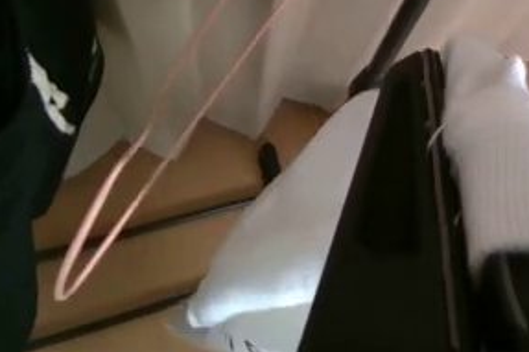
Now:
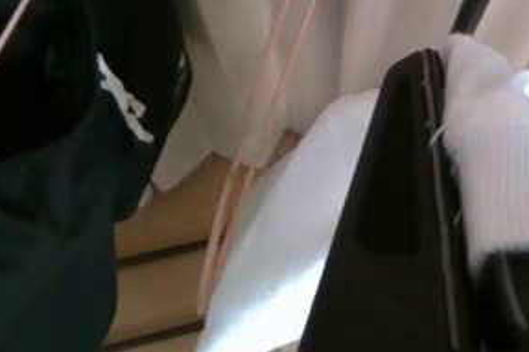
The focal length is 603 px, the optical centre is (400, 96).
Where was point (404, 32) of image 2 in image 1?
[325, 17]
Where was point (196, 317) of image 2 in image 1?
[115, 311]
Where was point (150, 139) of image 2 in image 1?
[71, 130]
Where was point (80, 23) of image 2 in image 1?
[3, 12]
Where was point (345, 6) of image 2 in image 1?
out of view
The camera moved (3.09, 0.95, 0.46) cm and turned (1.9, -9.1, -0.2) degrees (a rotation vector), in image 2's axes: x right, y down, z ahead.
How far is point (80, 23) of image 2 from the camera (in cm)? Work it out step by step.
In image 1: (3, 12)
Lens distortion: too large to triangulate
Depth by eye ~ 41.6 cm
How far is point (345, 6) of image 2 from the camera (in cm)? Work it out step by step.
In image 1: out of view, so can't triangulate
Depth by eye ~ 87.4 cm
